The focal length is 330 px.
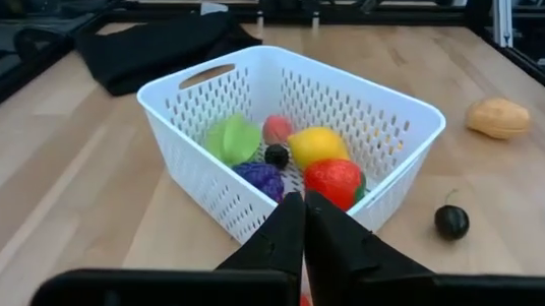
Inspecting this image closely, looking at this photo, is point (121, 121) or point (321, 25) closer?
point (121, 121)

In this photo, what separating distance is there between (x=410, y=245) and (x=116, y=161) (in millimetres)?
271

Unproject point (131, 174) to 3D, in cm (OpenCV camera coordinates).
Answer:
(-13.0, 2.0, 30.3)

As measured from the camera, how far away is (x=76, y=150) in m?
0.330

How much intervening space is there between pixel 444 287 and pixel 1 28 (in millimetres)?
4097

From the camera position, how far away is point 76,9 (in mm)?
2819

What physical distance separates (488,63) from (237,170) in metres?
0.472

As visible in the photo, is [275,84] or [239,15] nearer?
[275,84]

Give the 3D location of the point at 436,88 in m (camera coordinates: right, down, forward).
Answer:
(0.219, -0.085, 0.437)

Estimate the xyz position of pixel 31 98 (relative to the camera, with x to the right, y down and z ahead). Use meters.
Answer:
(-0.308, -0.070, 0.414)

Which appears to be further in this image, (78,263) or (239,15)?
(239,15)

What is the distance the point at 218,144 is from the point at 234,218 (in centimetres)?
8.2

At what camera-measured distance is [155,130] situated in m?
0.250

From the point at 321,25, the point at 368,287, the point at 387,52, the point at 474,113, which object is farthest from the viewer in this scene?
the point at 321,25

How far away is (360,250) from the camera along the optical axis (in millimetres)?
67

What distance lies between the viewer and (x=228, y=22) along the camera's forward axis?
0.562 meters

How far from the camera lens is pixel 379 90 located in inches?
9.99

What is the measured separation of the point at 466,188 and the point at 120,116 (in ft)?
1.206

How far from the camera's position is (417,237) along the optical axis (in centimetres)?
24.7

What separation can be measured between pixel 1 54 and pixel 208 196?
3237 mm

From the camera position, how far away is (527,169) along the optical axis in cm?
31.1

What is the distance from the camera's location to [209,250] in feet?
0.782

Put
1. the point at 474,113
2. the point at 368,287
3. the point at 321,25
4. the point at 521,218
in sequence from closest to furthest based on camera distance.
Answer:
the point at 368,287 < the point at 521,218 < the point at 474,113 < the point at 321,25
